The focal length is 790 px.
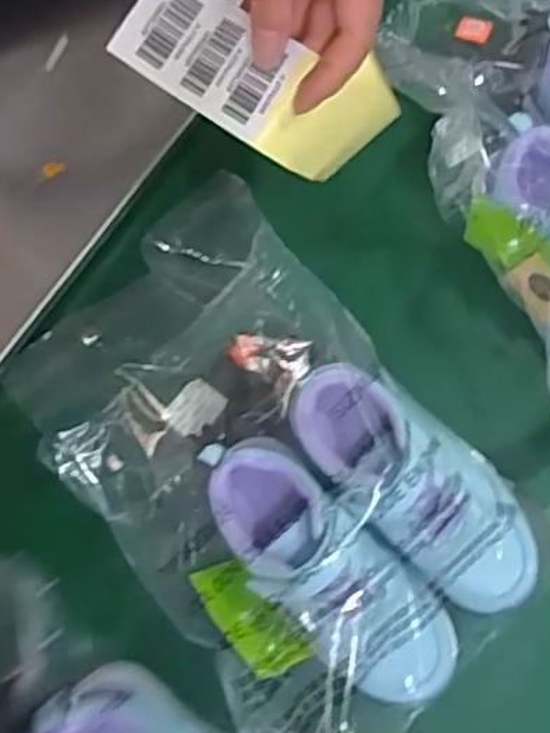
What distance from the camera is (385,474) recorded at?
472mm

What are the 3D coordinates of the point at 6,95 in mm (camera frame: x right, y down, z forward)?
(-238, -240, 676)

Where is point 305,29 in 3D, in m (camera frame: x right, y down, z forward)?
(0.014, -0.154, 0.343)

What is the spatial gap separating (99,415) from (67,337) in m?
0.062

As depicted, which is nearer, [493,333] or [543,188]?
[543,188]

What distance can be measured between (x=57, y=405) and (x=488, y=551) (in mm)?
294

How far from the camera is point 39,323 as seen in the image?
1.867 ft

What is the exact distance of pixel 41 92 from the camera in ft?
2.219

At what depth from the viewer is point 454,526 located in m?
0.483

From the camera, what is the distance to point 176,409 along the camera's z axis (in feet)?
1.833

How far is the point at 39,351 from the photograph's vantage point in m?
0.562

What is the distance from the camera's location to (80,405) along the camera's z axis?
547 millimetres

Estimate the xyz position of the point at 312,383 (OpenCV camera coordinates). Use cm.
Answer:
(2.4, 0.9, 49.5)

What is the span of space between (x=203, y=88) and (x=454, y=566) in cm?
31.2

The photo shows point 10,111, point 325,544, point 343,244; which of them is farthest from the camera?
point 10,111

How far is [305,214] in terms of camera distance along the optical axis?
57.0 centimetres

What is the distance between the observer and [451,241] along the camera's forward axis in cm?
56.8

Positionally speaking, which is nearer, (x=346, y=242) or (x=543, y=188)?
(x=543, y=188)

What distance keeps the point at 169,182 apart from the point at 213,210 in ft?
0.183

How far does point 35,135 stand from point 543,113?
45.1cm

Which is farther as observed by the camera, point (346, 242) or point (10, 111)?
point (10, 111)

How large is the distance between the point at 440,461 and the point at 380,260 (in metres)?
0.158

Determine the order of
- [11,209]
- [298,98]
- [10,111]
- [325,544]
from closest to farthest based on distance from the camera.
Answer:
[298,98]
[325,544]
[10,111]
[11,209]
